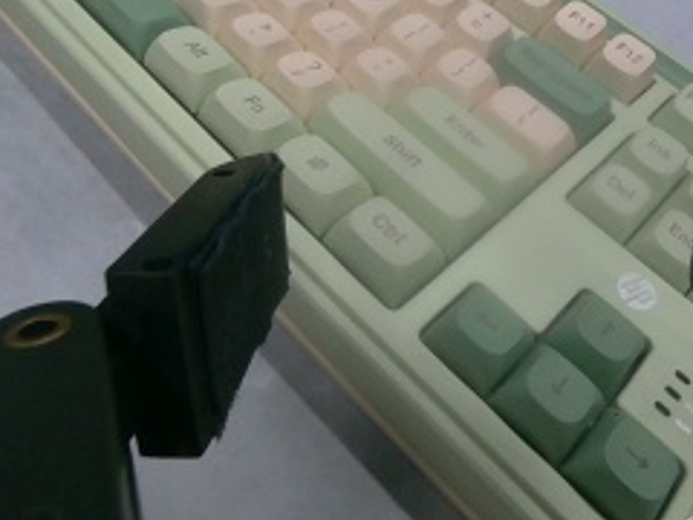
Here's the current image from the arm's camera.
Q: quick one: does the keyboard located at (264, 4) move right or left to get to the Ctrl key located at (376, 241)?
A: Right.
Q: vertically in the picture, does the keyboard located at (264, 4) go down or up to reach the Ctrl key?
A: Down.
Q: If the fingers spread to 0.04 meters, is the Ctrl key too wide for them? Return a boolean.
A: False
